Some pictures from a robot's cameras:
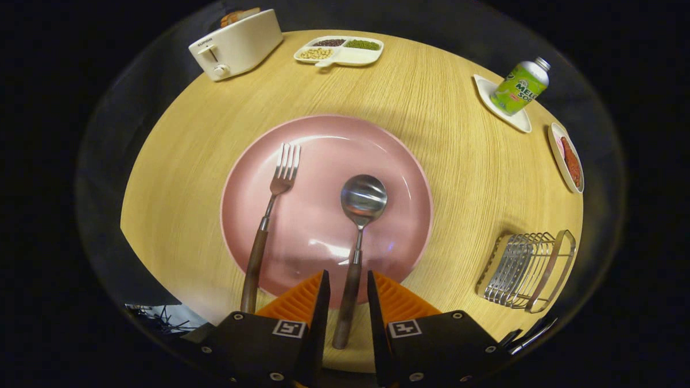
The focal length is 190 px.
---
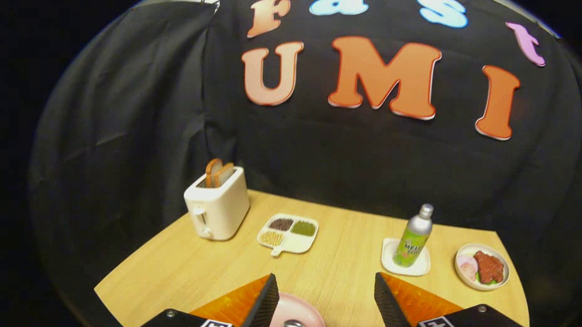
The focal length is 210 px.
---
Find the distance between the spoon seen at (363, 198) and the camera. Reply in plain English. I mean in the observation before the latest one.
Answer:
The camera is separated from the spoon seen at (363, 198) by 16.4 centimeters.
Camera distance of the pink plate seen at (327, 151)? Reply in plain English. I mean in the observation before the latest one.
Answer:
The scene depth at the pink plate seen at (327, 151) is 20.2 centimeters.
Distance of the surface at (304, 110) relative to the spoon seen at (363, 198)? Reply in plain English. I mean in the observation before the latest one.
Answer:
In the real scene, the spoon seen at (363, 198) and the surface at (304, 110) are separated by 16.6 centimeters, point to point.
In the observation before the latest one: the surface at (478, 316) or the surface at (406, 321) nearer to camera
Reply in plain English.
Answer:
Between the surface at (478, 316) and the surface at (406, 321), the one more in the foreground is the surface at (406, 321).
